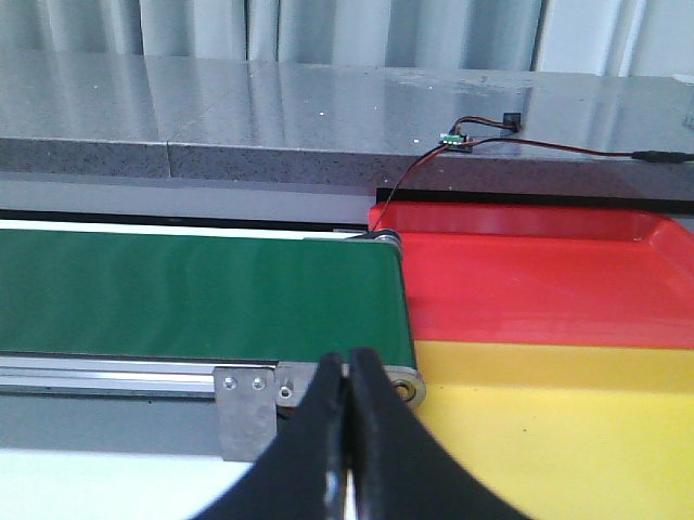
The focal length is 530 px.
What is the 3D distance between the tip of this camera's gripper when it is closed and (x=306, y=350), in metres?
0.19

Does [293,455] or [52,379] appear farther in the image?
[52,379]

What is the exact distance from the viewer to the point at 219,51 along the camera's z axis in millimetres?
1077

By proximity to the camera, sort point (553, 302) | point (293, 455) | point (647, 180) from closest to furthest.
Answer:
1. point (293, 455)
2. point (553, 302)
3. point (647, 180)

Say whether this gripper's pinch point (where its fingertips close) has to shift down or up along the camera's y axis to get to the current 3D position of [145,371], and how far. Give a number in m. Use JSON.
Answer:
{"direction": "down", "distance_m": 0.035}

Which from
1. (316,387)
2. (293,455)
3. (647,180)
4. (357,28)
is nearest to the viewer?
(293,455)

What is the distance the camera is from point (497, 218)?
0.59 metres

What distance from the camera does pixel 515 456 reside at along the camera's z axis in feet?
1.05

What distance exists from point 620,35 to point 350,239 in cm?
94.3

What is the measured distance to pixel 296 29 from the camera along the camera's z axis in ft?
3.50

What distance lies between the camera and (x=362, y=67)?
1061 mm

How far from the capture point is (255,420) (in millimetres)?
302

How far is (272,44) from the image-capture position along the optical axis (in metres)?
1.08

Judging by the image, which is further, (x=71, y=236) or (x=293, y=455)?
(x=71, y=236)

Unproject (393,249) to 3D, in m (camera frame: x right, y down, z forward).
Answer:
(0.038, 0.002, 0.414)

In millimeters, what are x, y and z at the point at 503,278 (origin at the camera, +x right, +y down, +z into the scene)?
(154, 30, 514)

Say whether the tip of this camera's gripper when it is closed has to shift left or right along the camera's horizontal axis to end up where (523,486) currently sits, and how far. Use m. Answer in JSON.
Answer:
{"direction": "right", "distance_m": 0.098}

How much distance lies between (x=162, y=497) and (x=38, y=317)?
0.13 m

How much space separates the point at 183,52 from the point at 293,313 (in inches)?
36.95

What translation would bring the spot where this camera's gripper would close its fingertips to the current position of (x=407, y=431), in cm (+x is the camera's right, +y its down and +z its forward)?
(0.7, -0.4, -3.7)

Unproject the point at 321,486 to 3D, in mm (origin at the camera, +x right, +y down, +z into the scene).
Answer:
(-3, 30, 67)

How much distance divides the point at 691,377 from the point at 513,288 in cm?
15.9

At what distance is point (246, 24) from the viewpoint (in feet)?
3.51

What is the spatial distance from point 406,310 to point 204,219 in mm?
346

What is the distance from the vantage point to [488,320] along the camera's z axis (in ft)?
1.48

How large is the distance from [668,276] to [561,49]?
2.360ft

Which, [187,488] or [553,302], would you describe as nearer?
[187,488]
